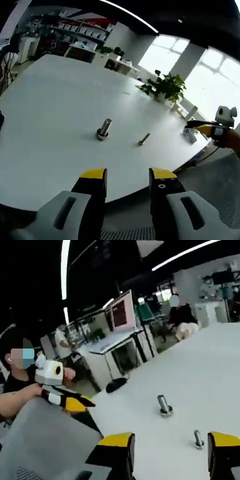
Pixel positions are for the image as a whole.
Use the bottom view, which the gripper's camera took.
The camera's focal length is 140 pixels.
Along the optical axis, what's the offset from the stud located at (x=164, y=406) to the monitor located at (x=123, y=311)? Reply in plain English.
The monitor located at (x=123, y=311) is 56.1cm farther back.
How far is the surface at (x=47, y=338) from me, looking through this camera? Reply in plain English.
Roughly 467.8cm.
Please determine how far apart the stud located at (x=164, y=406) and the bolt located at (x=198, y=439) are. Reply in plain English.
It comes to 14.2cm.
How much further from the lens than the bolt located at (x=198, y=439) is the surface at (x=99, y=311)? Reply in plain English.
453.9cm, approximately.
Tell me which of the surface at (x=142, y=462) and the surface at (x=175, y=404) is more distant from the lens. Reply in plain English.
I think the surface at (x=175, y=404).
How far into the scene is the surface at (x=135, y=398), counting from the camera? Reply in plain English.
Roughly 51.8cm from the viewpoint.
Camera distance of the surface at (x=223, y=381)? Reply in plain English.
Approximately 35.2cm.
